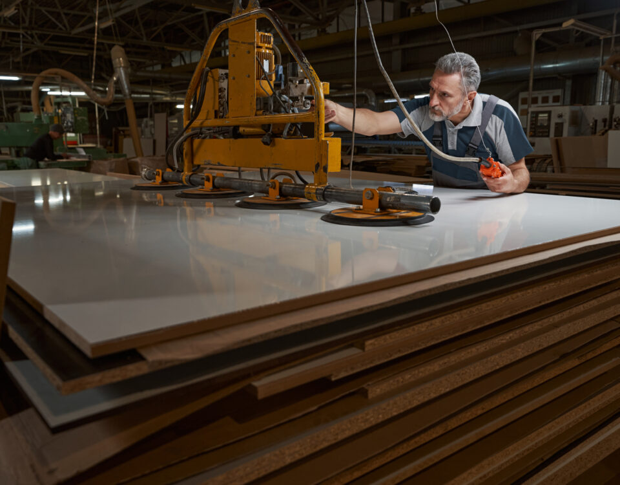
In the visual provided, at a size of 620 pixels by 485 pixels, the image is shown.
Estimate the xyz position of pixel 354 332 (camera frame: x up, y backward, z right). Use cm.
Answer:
(-15, -86, 8)

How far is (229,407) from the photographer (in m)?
0.83

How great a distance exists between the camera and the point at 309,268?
100cm

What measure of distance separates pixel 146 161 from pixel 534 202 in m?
4.59

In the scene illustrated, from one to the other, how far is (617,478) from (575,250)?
0.89m

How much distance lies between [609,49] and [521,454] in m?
6.48

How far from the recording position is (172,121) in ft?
28.9

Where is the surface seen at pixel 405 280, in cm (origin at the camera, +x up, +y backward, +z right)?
(-7, -94, 18)

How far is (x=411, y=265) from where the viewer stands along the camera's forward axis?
1007 mm

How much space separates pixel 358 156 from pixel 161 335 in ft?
19.2

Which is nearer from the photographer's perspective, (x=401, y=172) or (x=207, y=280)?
(x=207, y=280)

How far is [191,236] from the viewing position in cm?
133

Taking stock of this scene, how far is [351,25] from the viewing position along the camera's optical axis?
9.70 meters

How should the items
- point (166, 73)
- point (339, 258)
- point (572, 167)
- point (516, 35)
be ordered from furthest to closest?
point (166, 73), point (516, 35), point (572, 167), point (339, 258)

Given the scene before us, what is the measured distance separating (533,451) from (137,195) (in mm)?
1819

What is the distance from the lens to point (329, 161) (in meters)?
1.90

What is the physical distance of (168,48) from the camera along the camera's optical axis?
11.1m

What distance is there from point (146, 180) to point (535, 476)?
8.01 ft

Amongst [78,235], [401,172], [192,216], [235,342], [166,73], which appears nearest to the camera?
[235,342]

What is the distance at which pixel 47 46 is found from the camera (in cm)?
1098

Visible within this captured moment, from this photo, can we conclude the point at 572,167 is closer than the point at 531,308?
No

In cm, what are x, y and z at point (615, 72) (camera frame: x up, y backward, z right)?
(162, -478, 290)

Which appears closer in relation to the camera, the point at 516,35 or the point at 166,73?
the point at 516,35
